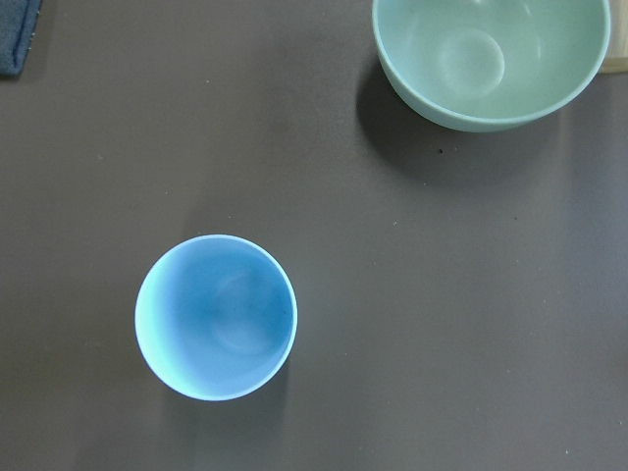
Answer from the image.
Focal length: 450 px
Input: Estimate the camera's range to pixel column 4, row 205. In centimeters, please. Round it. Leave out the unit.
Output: 31
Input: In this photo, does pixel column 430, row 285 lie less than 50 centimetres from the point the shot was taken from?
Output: Yep.
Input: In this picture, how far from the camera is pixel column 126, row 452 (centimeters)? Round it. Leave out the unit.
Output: 28
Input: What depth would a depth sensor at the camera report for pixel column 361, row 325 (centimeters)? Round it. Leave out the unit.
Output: 29
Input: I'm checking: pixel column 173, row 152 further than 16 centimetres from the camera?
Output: Yep.
